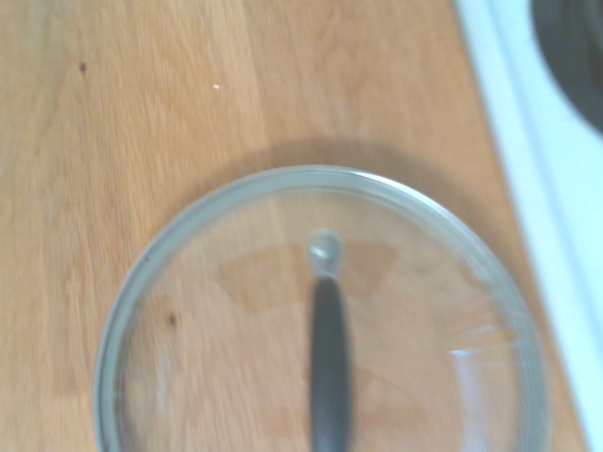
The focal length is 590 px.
> Estimate depth: the surface at (183, 94). [inches] Tell me briefly.
About 10.6in from the camera.
> Estimate depth: the surface at (106, 111). [inches] Tell me briefly.
About 10.4in from the camera.
> Estimate depth: the surface at (420, 14). [inches] Tell me briefly.
About 11.0in from the camera.
> Estimate depth: the surface at (494, 92). [inches] Tell me briefly.
About 10.7in from the camera.
> Estimate depth: the surface at (43, 125). [inches] Tell me briefly.
About 10.3in from the camera.
> Estimate depth: the surface at (438, 164). [inches] Tell me briefly.
About 10.4in from the camera.
> So how far away from us is the surface at (575, 26) in this picture, in inches? Tell me briefly.
Looks like 10.8in.
